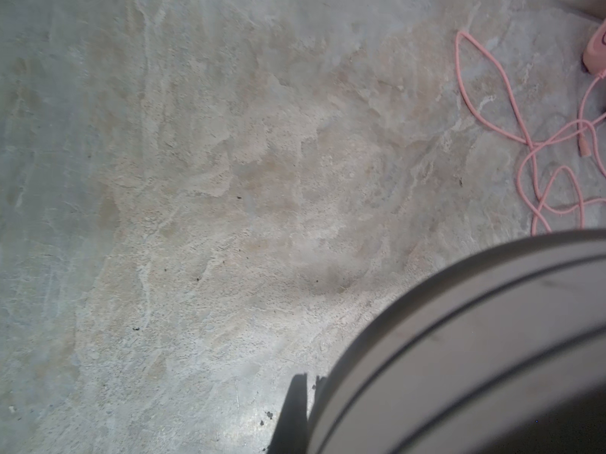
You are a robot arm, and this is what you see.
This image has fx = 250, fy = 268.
### Can you see whether point (130,125) or point (563,28) is farther from the camera?
[A] point (130,125)
[B] point (563,28)
[B]

### depth check: point (28,295) vs point (512,83), which is farther
[A] point (512,83)
[B] point (28,295)
[A]

### Camera-to-point (235,229) range?
[A] 14.7 inches
[B] 9.3 inches
[B]

### Camera-to-point (542,170) range?
[A] 21.0 inches
[B] 14.0 inches
[B]

### Please give distance of point (28,295) from point (235,229).
[A] 6.2 inches
[B] 9.5 inches
[A]

### How far is point (220,317) from where the picture was taken?
[A] 5.0 inches
[B] 1.6 inches
[C] 8.8 inches
[D] 2.8 inches
[C]

### Point (130,125) from point (563,28), distance?
[A] 48.3 inches
[B] 23.8 inches
[B]

